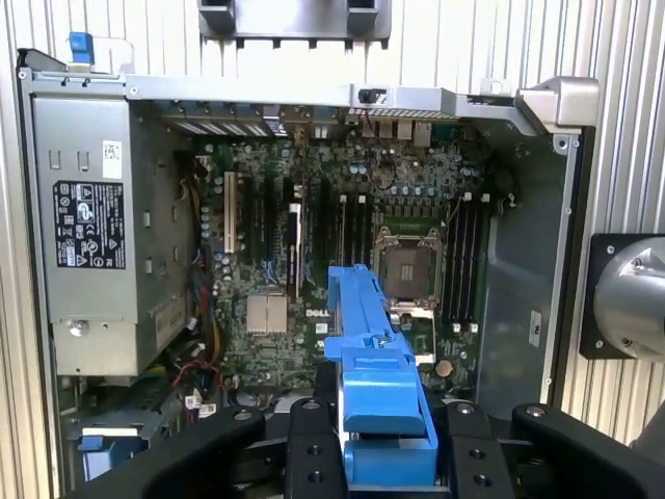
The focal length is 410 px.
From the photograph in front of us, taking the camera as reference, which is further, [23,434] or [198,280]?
[23,434]

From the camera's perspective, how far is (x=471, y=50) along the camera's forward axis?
453 mm

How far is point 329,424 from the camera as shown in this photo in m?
0.106

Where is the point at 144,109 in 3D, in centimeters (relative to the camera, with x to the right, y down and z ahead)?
(-14.3, -11.2, 31.3)

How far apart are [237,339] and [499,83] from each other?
1.205 feet

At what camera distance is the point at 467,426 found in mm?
104

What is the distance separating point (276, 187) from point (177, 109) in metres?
0.146

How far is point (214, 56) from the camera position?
0.443 m

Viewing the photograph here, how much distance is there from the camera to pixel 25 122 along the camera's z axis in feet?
0.937

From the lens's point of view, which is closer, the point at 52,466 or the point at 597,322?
the point at 52,466

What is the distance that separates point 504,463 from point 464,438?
1.1 cm

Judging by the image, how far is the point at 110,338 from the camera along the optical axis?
318 mm

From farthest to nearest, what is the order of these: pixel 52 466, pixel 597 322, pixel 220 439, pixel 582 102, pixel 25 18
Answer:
pixel 597 322 → pixel 25 18 → pixel 52 466 → pixel 582 102 → pixel 220 439

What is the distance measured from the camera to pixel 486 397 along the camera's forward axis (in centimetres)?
47.2

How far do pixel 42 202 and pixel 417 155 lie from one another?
347 mm

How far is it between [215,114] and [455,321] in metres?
0.337

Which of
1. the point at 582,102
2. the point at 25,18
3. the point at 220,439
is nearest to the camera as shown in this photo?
the point at 220,439

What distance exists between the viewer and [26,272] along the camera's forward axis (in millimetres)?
481

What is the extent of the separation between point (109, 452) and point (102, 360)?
0.086 metres

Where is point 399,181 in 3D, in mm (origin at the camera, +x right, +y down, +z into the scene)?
(74, -81, 452)

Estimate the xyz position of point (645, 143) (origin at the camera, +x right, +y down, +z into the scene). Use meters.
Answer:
(0.371, -0.132, 0.481)

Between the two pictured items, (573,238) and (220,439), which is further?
(573,238)

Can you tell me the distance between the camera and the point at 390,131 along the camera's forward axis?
16.81 inches
